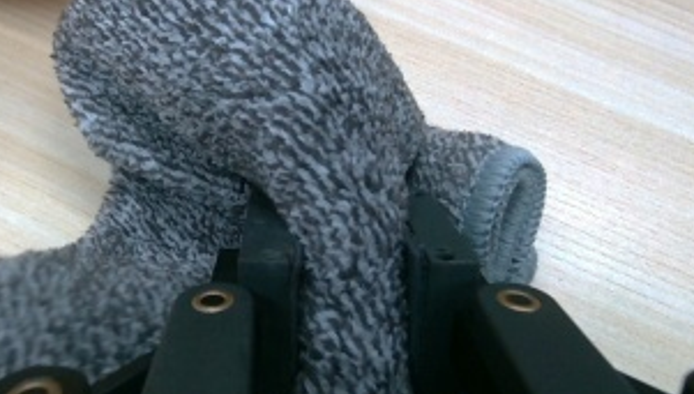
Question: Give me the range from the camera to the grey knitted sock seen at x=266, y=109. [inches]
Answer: It's roughly 3.1 in from the lens.

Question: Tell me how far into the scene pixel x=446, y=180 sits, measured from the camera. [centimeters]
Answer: It's roughly 9.5 cm from the lens.

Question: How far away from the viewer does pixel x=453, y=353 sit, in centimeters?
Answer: Looks like 7.6 cm.

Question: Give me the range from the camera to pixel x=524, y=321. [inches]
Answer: 2.6 in from the camera.

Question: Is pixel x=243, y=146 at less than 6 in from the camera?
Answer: Yep.

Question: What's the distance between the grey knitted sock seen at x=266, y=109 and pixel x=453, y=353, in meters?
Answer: The distance is about 0.047 m.

